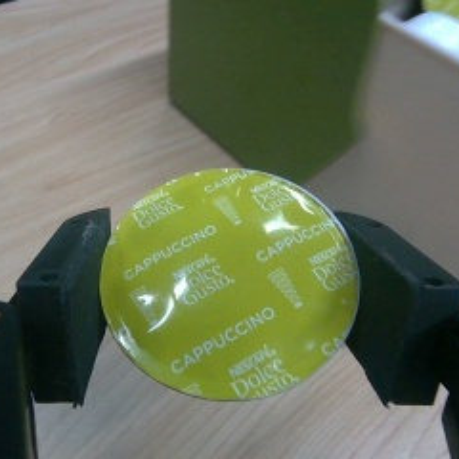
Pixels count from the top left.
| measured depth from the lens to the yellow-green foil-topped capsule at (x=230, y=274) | 76mm. |
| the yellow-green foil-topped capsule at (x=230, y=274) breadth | 49mm. |
